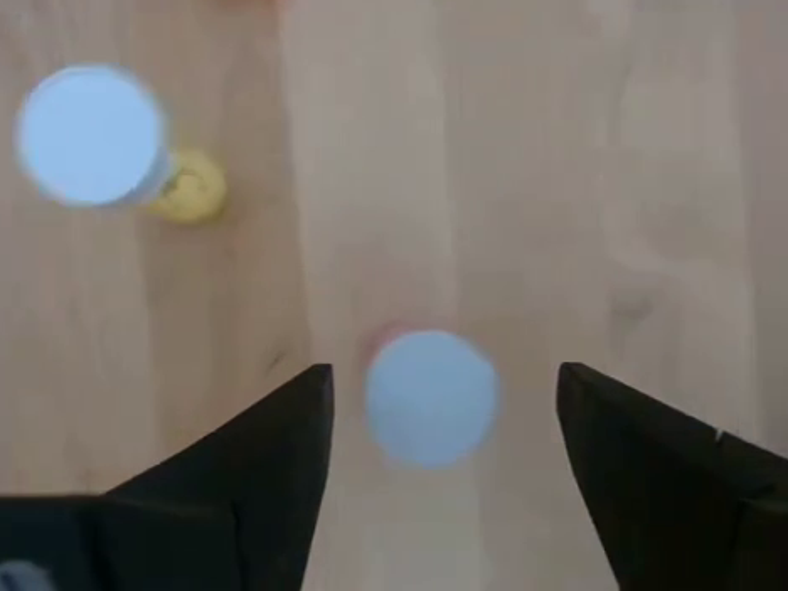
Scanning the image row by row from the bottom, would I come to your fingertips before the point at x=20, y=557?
No.
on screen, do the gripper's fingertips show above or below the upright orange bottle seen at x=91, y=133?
The gripper's fingertips appear below the upright orange bottle seen at x=91, y=133 in the shot.
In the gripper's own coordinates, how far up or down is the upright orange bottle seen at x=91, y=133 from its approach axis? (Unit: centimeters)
The gripper should go 4.8 cm up.
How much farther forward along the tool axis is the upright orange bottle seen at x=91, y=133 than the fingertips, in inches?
Roughly 0.3 in ahead of the tips.
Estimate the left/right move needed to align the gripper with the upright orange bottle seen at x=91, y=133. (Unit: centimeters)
Roughly 6.6 cm to the left.
